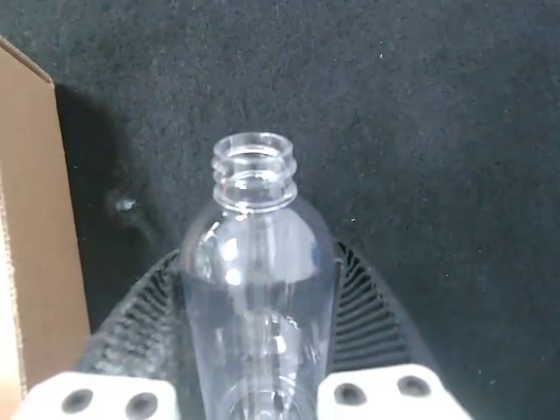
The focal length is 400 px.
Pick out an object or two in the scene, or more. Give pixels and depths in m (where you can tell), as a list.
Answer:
- box wall (31, 227): 0.146 m
- uncapped clear bottle (258, 254)

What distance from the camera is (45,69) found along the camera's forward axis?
195mm

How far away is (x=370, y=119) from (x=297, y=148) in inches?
1.44

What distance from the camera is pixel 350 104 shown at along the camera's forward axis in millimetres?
185

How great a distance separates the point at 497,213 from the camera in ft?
0.573

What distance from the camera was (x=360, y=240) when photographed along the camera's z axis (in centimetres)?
17.6

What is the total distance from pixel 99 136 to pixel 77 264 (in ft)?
0.200

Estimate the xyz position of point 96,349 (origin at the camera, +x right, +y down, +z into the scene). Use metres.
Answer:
(-0.039, 0.031, 0.086)

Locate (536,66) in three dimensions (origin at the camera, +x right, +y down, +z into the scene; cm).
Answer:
(12.0, -6.5, 18.2)

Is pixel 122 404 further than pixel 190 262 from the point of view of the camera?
No

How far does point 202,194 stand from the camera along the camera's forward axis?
0.600 feet

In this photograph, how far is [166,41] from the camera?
0.637 feet

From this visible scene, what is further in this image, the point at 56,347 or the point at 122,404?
the point at 56,347

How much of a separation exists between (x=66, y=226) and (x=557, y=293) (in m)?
0.214

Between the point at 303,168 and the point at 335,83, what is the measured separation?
1.71 inches

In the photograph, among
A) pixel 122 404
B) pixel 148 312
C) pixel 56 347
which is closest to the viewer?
pixel 122 404

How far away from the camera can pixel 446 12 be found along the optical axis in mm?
188

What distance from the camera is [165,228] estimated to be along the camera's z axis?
7.16 inches
